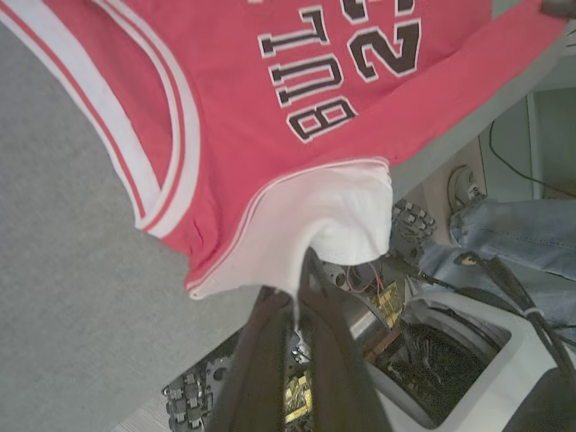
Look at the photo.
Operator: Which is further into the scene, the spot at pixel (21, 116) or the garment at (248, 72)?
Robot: garment at (248, 72)
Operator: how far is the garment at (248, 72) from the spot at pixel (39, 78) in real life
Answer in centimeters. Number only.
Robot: 11.9
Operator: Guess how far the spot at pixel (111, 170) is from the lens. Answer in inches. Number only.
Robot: 7.2
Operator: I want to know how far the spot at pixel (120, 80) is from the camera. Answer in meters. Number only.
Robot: 0.168
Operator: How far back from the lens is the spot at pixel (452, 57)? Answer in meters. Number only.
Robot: 0.287
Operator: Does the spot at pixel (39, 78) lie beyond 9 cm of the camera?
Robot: Yes.
